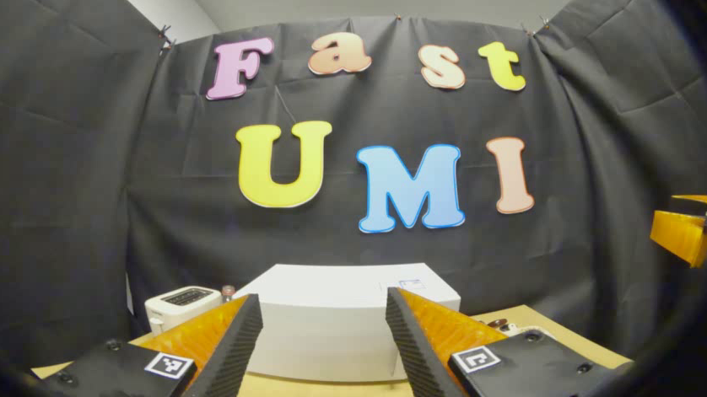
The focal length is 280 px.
From the viewpoint of this photo, the surface at <108, 203> is 0.715 metres away.
Looking at the surface at <198, 341> and the surface at <517, 183>, the one further back is the surface at <517, 183>.
In this image, the depth of the surface at <348, 216> is roughly 0.884 metres.
Going straight from the surface at <517, 183> to the surface at <510, 138> covers 0.208 metres.
In terms of distance to the camera, between the surface at <510, 138> and the surface at <100, 168> the larger belongs to the surface at <510, 138>.
In camera coordinates, the surface at <259, 49> has a depth of 0.976 metres.
